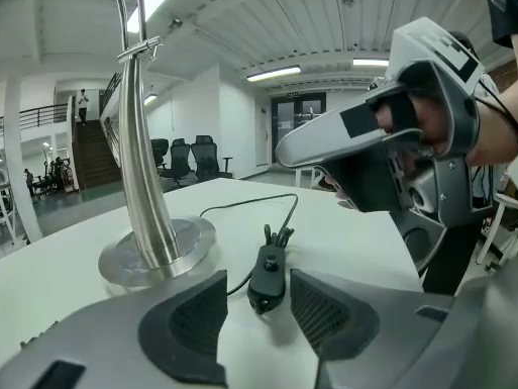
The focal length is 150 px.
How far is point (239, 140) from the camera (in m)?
3.762
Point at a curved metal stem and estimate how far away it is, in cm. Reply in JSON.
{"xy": [146, 195], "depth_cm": 13.1}
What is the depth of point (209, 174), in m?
2.701
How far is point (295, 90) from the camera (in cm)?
395.4
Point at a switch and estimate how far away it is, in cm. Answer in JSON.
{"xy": [268, 280], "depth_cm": 10.7}
